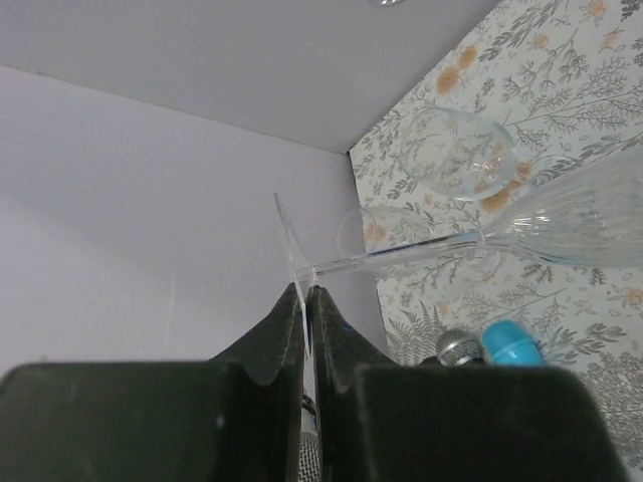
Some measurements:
- Which is the closer of the two, the spot at pixel (602,397) or the spot at pixel (136,194)?
- The spot at pixel (602,397), by the look of it.
- How far into the scene is the spot at pixel (415,228), counting from the camera?
- 593 mm.
- How far does the camera sit from the spot at pixel (354,174)?
- It's 750 mm away.
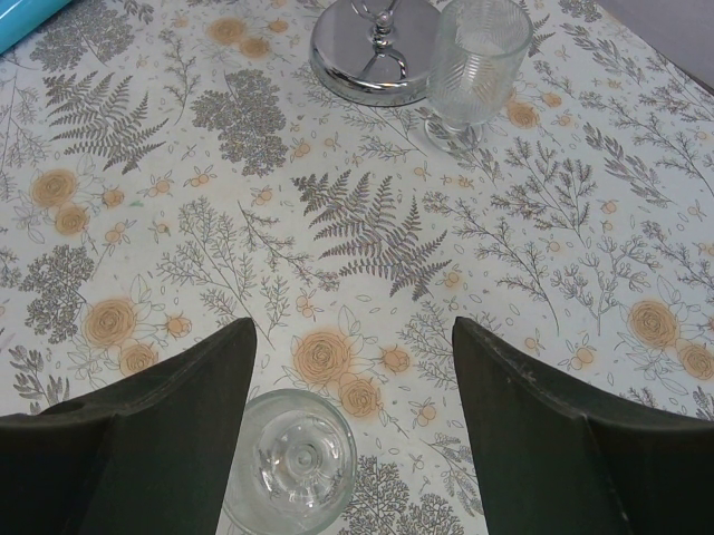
- Which is the closer of the two, the spot at pixel (367,486) or the spot at pixel (264,508)?
- The spot at pixel (264,508), by the look of it.
- How far into the scene is the spot at pixel (461,118), counting from the camera?
- 356 mm.
- How far does the camera sit from the spot at pixel (192,57)?
- It's 450 mm away.
